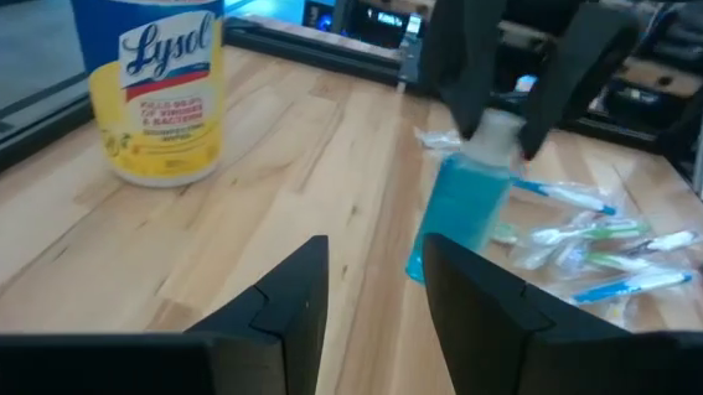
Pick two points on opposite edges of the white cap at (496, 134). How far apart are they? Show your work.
True span ≈ 2.4 cm
Edge pixels: (482, 163), (507, 113)
Span in the image = √((507 − 482)² + (163 − 113)²) = 56 px
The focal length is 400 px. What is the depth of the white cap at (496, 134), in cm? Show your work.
Depth = focal length × true span / span in the image = 400 × 2.4 / 56 = 17.1 cm
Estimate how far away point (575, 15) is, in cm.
17.5
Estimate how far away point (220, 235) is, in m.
0.330
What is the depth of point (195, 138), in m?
0.346
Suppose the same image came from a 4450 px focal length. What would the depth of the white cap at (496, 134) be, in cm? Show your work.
Depth = focal length × true span / span in the image = 4450 × 2.4 / 56 = 190.7 cm
